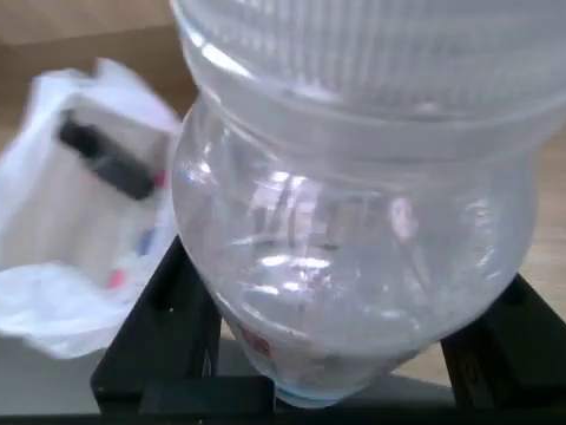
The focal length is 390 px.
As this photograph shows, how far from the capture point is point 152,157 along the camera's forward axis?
54.8 centimetres

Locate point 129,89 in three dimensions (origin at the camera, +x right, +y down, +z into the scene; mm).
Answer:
(-189, -152, 471)

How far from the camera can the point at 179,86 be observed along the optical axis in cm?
50.9

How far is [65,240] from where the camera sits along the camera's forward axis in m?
0.538

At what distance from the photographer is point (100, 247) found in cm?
52.3

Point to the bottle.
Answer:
(357, 224)

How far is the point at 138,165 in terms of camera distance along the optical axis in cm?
50.8

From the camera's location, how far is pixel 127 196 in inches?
20.89

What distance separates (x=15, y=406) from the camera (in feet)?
3.631

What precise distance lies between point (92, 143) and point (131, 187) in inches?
2.87

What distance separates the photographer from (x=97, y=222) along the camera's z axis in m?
0.540

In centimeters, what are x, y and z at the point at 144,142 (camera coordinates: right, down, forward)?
(-20.2, -10.3, 56.0)
